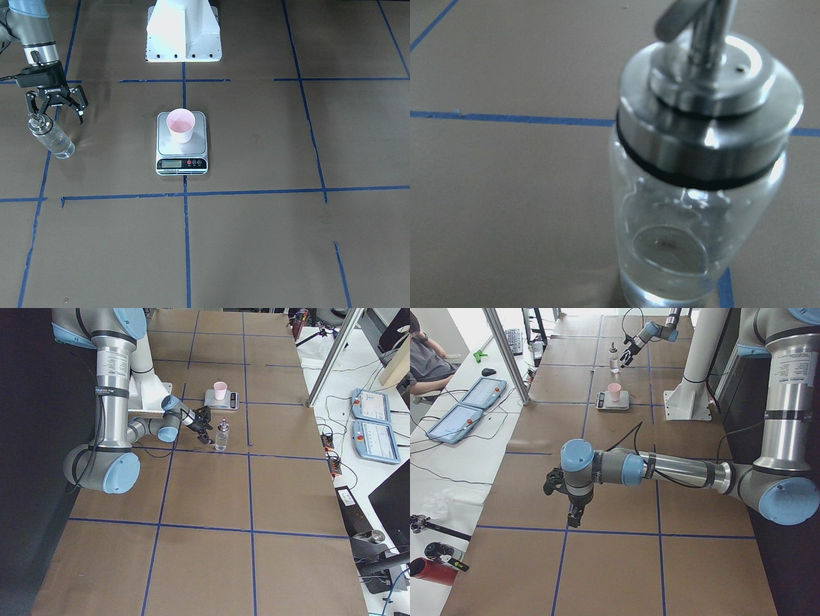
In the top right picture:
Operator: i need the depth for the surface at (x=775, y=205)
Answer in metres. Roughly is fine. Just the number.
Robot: 0.24
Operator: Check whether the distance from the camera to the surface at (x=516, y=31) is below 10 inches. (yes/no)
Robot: No.
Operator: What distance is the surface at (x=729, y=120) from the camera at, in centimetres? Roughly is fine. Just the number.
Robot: 10
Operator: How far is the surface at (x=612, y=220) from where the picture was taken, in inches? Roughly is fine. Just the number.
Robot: 9
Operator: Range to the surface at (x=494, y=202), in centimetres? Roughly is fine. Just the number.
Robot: 25
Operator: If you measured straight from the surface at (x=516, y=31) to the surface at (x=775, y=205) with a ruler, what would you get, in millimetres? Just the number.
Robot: 403
